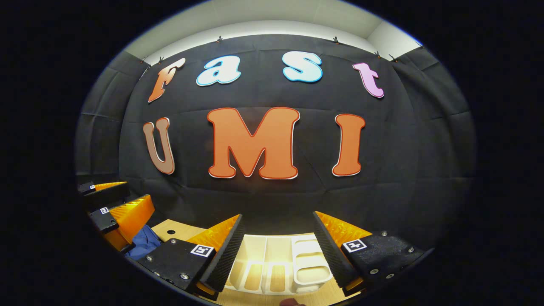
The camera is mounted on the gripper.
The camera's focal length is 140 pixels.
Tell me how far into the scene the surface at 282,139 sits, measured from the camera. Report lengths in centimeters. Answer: 48.9 centimeters
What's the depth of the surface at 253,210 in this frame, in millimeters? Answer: 565 millimeters
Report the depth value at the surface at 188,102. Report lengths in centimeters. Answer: 49.4 centimeters
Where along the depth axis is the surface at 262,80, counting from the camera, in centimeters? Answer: 49.1 centimeters
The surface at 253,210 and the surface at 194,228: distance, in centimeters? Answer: 43.4 centimeters
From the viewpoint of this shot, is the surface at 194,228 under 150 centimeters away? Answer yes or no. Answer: yes
